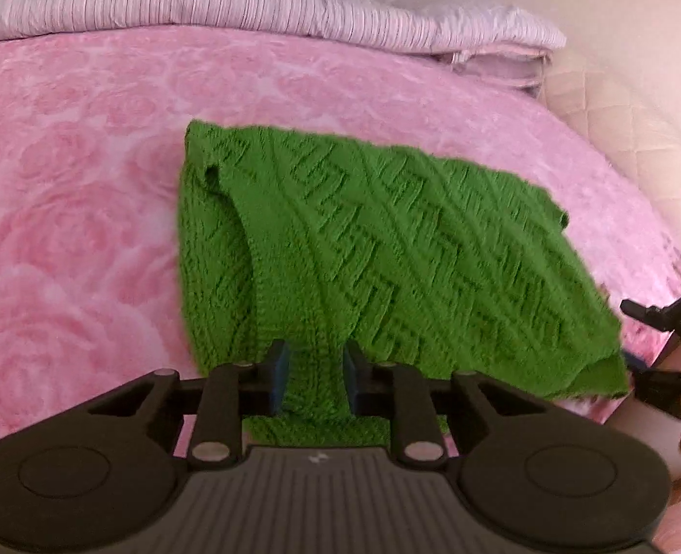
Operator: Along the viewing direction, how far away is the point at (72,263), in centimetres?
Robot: Close to 18.3 cm.
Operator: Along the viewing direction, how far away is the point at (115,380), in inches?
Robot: 5.9 in.
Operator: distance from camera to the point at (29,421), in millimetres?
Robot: Close to 116 mm.
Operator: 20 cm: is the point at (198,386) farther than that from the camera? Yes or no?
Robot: no
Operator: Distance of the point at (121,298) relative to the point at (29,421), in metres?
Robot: approx 0.090 m
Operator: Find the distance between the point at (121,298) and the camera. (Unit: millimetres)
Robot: Roughly 181 mm.
